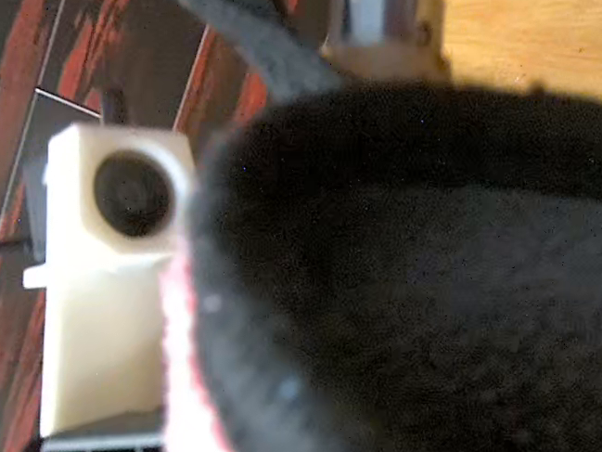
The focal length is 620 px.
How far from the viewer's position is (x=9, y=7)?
22.86 inches

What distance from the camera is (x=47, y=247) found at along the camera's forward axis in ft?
0.553

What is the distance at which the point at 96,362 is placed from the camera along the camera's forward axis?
0.163 meters

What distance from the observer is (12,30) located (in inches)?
23.01

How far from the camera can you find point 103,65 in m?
0.616

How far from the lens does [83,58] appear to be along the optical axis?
608mm

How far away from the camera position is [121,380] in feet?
0.537

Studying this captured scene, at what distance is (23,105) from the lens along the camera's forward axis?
0.598 m

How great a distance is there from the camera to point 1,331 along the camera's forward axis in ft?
2.061
